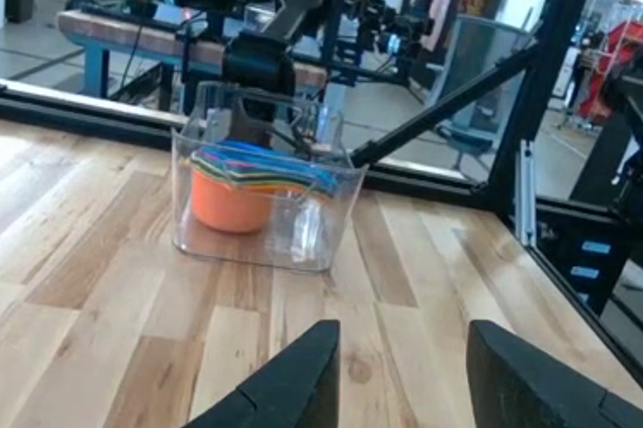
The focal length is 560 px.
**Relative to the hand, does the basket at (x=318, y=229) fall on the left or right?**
Left.

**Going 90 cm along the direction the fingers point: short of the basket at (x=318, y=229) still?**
no

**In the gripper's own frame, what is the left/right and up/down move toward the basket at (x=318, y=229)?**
Left 5.0 cm, down 9.9 cm.

